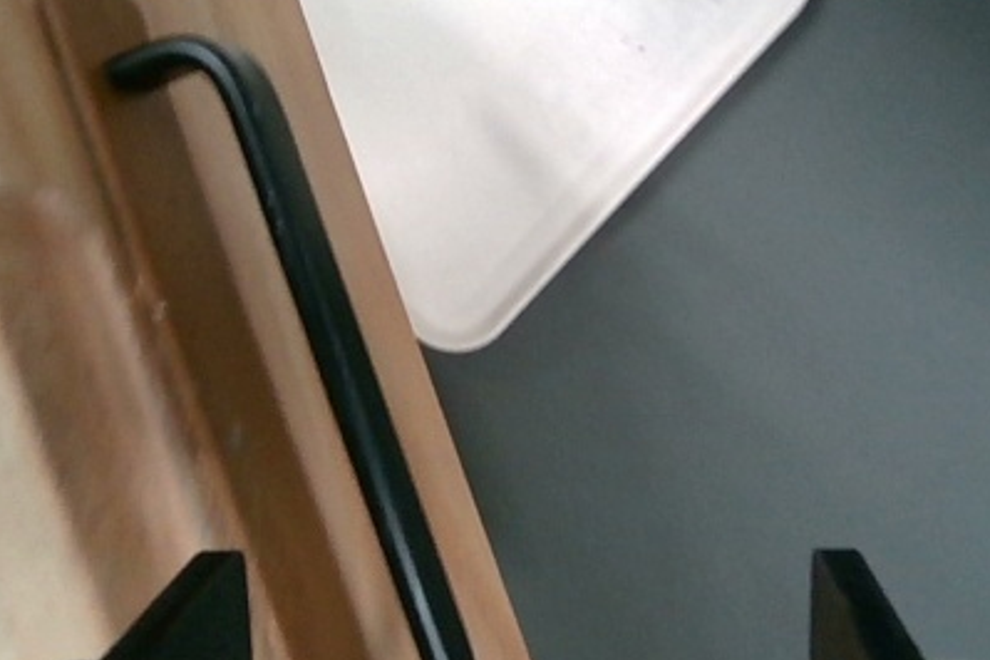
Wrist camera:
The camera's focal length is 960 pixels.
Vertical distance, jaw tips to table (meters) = 0.30
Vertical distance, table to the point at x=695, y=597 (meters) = 0.00
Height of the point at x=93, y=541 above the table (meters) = 0.31
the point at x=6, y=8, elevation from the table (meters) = 0.29
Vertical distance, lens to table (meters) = 0.44
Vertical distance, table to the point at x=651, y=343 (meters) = 0.00
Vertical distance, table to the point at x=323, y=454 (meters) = 0.25
